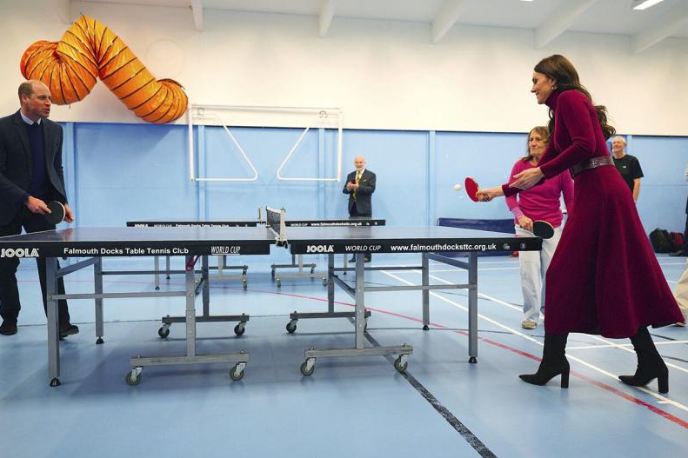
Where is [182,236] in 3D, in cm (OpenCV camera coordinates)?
(-91, 4, 274)

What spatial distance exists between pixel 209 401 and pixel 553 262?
1.89 meters

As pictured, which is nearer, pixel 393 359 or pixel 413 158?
pixel 393 359

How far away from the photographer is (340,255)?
913 cm

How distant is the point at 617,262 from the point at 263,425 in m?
1.83

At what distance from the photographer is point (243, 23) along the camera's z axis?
28.8ft

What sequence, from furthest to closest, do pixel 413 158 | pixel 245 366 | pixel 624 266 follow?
pixel 413 158 > pixel 245 366 > pixel 624 266

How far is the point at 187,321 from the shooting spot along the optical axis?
275 cm

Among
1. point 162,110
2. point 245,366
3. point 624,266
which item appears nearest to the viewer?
point 624,266

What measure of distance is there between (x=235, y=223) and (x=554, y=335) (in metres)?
3.69

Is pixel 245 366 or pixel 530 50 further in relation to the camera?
pixel 530 50

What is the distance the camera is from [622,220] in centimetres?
237

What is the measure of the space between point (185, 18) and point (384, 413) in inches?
327

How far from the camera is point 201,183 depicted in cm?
884

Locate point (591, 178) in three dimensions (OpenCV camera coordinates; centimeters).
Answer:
(123, -25, 242)

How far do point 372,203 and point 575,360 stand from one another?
6.42 meters

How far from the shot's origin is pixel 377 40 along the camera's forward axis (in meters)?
9.22

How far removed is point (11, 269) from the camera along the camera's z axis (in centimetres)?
370

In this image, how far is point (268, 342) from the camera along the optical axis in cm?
356

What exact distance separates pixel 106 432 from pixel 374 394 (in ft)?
4.14

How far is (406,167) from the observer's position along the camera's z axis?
948cm

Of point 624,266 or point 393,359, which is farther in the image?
point 393,359

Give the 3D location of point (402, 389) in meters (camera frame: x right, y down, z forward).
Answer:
(0.31, 0.86, 2.64)
